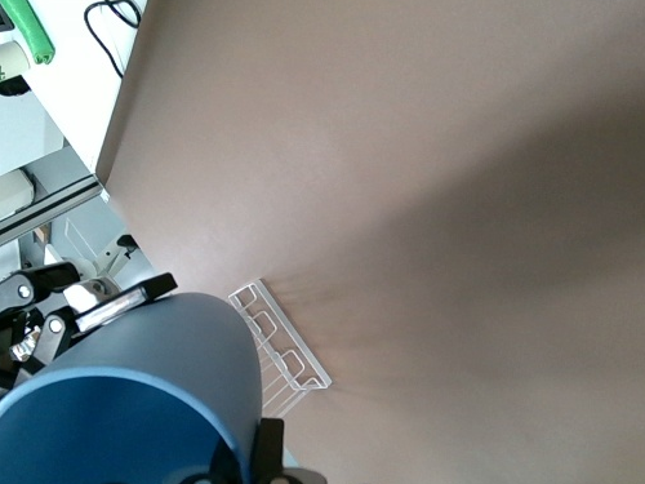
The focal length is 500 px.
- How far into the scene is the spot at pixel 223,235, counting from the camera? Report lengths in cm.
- Around 87.5 cm.
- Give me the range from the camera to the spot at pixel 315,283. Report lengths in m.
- Around 0.753 m.
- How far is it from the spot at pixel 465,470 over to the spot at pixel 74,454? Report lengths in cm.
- Around 70.1 cm.
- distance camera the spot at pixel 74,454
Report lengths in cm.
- Around 16.4 cm.
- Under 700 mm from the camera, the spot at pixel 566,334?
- Yep.
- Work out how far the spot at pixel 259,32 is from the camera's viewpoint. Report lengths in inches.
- Around 22.0 in.
